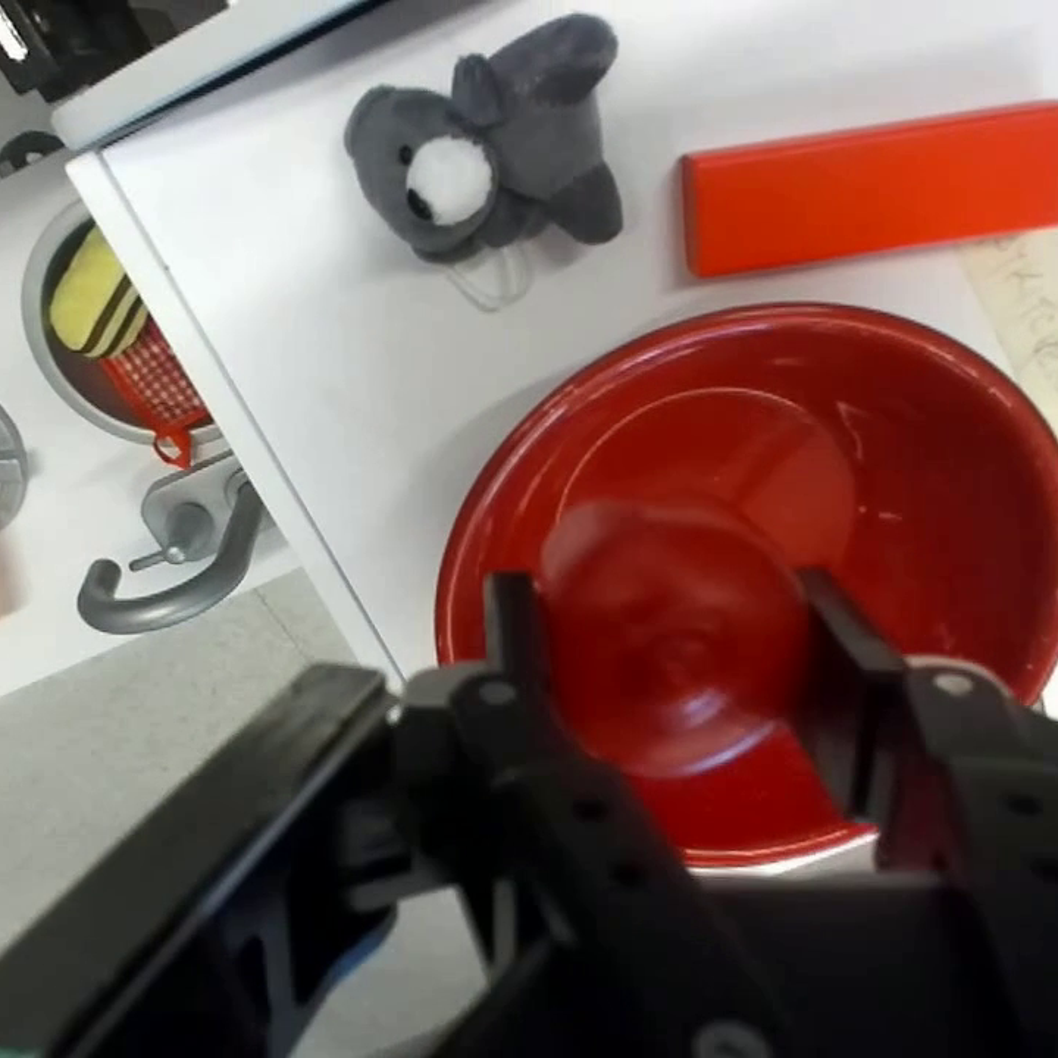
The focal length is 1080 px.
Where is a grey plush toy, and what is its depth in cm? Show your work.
Location: (482, 166)
Endpoints: (353, 159), (600, 127)
Apparent span = √((600 − 353)² + (159 − 127)²) = 249 px
True span ≈ 5.6 cm
Distance from the camera = focal length × true span ÷ apparent span = 1080 × 5.6 ÷ 249 = 24.3 cm
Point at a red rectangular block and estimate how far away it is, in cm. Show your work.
Location: (952, 178)
Endpoints: (875, 127), (893, 249)
Apparent span = √((893 − 875)² + (249 − 127)²) = 123 px
True span ≈ 2.9 cm
Distance from the camera = focal length × true span ÷ apparent span = 1080 × 2.9 ÷ 123 = 25.5 cm
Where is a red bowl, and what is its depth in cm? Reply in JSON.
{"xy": [814, 420], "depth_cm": 29.5}
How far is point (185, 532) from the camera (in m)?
0.68
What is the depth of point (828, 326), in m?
0.23
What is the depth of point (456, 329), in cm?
28.4
